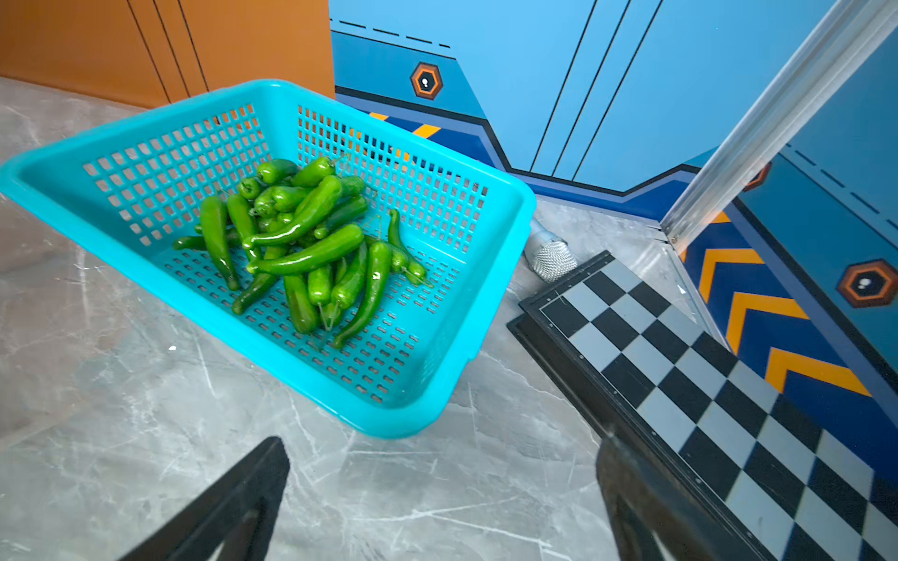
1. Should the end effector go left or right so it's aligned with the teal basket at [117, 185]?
Left!
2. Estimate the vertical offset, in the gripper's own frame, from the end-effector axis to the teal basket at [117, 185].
30 mm up
